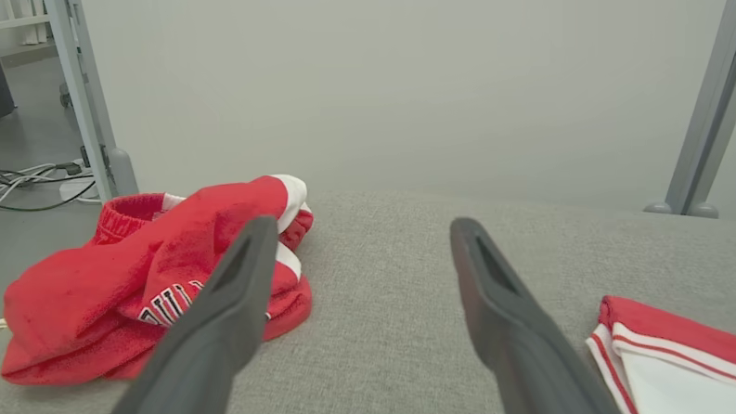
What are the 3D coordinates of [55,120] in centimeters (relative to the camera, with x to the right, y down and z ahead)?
(-123.3, -34.3, 178.1)

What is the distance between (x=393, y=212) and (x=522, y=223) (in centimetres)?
11.3

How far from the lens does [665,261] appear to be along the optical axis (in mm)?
327

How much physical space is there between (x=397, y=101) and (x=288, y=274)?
48.5cm

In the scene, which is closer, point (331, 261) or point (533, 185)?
point (331, 261)

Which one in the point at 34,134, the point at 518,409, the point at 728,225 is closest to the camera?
the point at 518,409

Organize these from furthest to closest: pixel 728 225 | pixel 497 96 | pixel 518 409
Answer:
pixel 497 96, pixel 728 225, pixel 518 409

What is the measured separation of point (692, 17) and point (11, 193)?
1.61 m

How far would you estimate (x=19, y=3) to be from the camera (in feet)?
8.94

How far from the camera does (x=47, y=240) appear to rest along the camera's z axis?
1065 millimetres

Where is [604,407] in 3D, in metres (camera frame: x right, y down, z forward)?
(0.033, 0.028, 0.062)

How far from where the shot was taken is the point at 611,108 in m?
0.63

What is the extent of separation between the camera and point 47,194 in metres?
1.26

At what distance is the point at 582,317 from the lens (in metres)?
0.27

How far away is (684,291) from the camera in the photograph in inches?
11.53

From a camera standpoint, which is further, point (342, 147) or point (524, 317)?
point (342, 147)

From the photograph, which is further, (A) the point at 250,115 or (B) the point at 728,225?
(A) the point at 250,115

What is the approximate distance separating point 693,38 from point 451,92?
324 mm

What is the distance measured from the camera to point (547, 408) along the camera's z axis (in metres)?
0.06

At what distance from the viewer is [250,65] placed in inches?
29.29

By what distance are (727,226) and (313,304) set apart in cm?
36.6

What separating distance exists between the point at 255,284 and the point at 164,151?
2.870ft

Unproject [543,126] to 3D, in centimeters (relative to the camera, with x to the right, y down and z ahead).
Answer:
(26.4, -12.0, 66.9)
